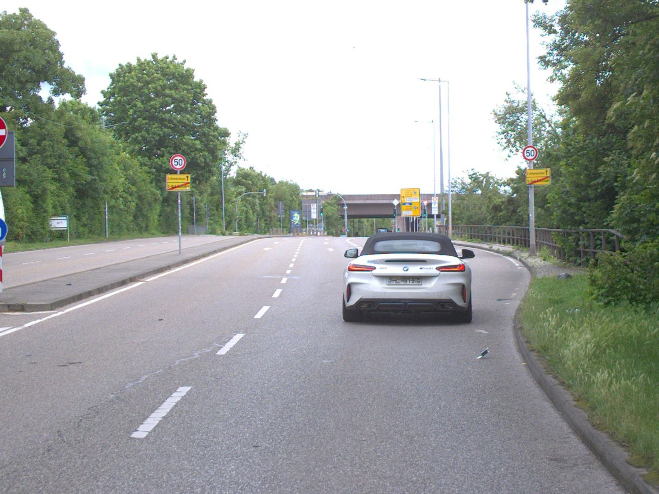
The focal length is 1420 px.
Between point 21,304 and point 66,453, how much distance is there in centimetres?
1259

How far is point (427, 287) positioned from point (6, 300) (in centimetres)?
666

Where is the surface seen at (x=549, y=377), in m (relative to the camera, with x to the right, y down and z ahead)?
(1.99, 1.17, 12.79)

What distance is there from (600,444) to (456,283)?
33.2ft

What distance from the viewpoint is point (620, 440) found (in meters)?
8.87

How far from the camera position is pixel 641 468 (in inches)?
309

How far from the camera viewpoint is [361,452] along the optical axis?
29.4 feet

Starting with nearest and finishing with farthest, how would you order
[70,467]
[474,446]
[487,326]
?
[70,467] < [474,446] < [487,326]

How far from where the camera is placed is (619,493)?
309 inches

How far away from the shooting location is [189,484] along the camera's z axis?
7.95 metres

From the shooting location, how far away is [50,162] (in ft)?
239

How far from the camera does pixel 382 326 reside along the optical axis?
18021 mm

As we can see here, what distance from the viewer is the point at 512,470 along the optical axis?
28.0 feet

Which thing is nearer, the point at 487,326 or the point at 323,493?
the point at 323,493

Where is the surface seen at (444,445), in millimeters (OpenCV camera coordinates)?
(755, 1297, 9309)

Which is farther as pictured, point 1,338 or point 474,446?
point 1,338

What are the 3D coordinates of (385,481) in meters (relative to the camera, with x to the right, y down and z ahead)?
(0.32, 1.33, 8.09)

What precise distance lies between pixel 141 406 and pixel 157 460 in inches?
89.0

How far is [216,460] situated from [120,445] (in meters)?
0.80

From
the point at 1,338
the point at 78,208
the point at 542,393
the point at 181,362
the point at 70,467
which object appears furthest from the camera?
the point at 78,208

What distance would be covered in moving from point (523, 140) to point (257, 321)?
1848 inches

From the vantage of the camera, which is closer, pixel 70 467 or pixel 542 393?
pixel 70 467

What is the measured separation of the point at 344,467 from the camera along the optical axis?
28.0 feet
